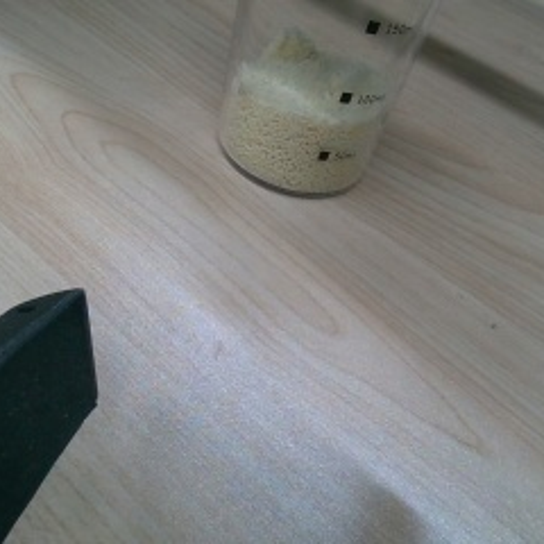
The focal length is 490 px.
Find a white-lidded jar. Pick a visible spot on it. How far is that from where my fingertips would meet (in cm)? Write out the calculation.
Where the fingertips would meet: at (323, 300), depth ~ 11.2 cm
White-lidded jar: at (323, 53), depth ~ 13.9 cm
Ahead = object depth - fingertip depth = 13.9 - 11.2 = 2.7 cm
Right of the fingertips ~ 0.2 cm
Down from the fingertips ~ -6.8 cm
Straight-line distance = sqrt(ahead**2 + right**2 + down**2) = sqrt(2.7**2 + 0.2**2 + (-6.8)**2) = 7.3 cm
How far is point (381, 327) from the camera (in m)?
0.15
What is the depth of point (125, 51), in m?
0.21
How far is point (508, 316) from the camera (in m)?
0.16
